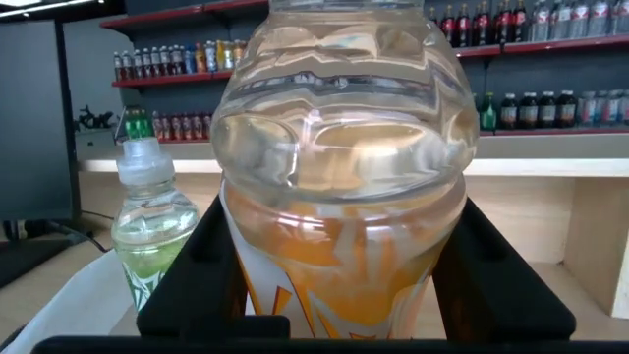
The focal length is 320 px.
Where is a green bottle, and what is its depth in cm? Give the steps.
Position in the image: (147, 231)
Edge pixels: (111, 231), (192, 202)
Apparent size = √((192 − 111)² + (231 − 202)²) = 86 px
Actual size ≈ 6.5 cm
Distance = focal length × actual size ÷ apparent size = 320 × 6.5 ÷ 86 = 24.2 cm
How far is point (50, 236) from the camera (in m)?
0.67
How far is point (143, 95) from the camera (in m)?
2.08
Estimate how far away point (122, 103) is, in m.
2.10
